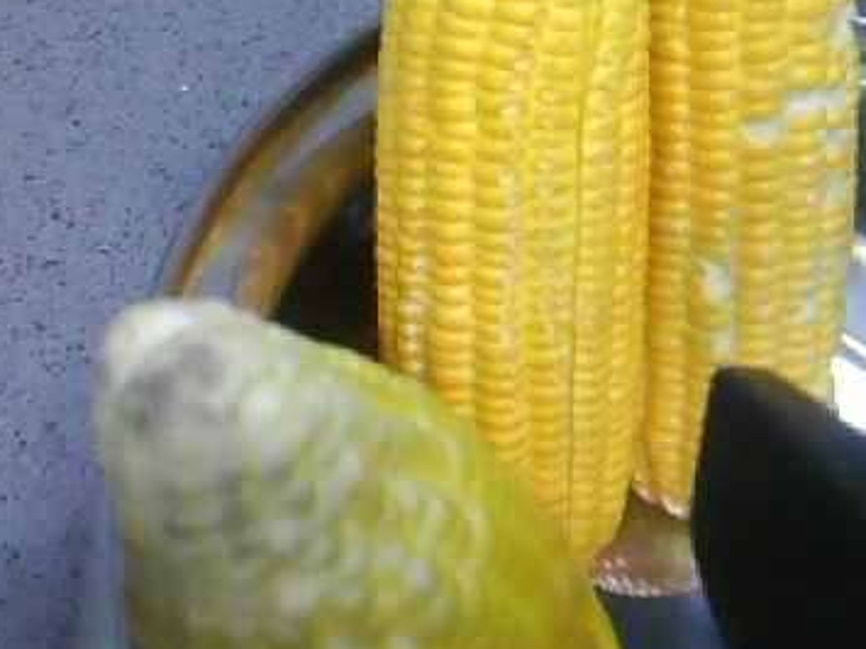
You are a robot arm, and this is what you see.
Depth reading at the cob at (x=364, y=608)? Answer: 0.105 meters.
Determine the left-right offset of the cob at (x=364, y=608) from the fingertips. Answer: 0.004 meters right.
